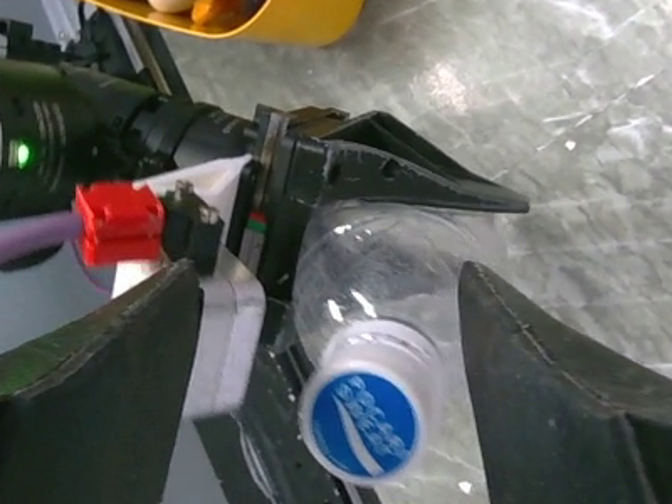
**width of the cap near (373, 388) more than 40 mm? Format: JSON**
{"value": false}

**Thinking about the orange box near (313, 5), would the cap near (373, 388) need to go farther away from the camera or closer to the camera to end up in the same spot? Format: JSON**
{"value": "farther"}

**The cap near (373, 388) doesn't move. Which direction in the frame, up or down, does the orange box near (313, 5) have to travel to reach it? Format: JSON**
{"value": "down"}

